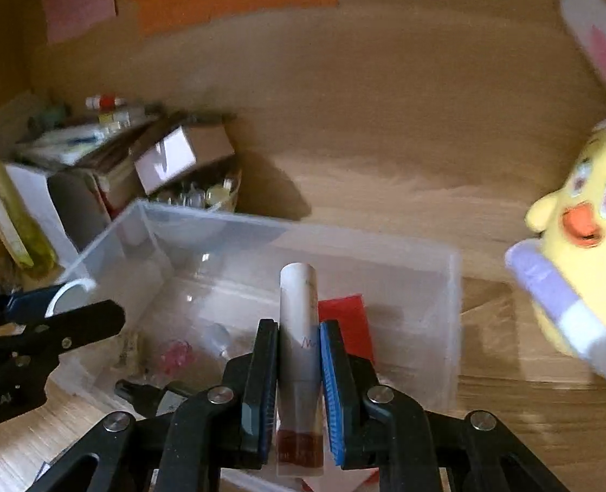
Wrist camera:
Find the real distance, not the image one, between the point at (x=168, y=280) and the point at (x=498, y=257). Answer in a sentence.
Answer:
In the real scene, the point at (x=168, y=280) and the point at (x=498, y=257) are separated by 31.8 cm, point to point.
Range to the point at (x=147, y=307)? Answer in a sentence.
Answer:
From the viewpoint of this photo, the point at (x=147, y=307) is 27.5 cm away.
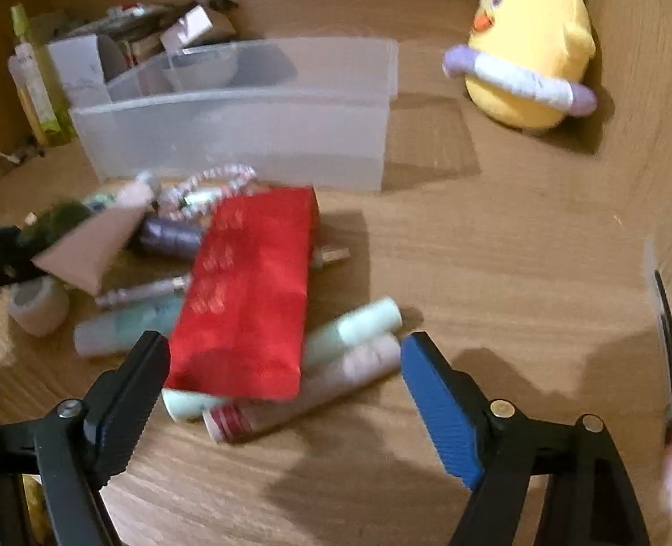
Find the real distance, not the image one, between the point at (x=282, y=445) and the point at (x=296, y=94). Answer in a sentence.
Answer:
In the real scene, the point at (x=282, y=445) and the point at (x=296, y=94) are separated by 18.1 cm, point to point.
Range to the point at (x=370, y=11)? Answer in a sentence.
Answer:
From the viewpoint of this photo, the point at (x=370, y=11) is 34.1 cm away.
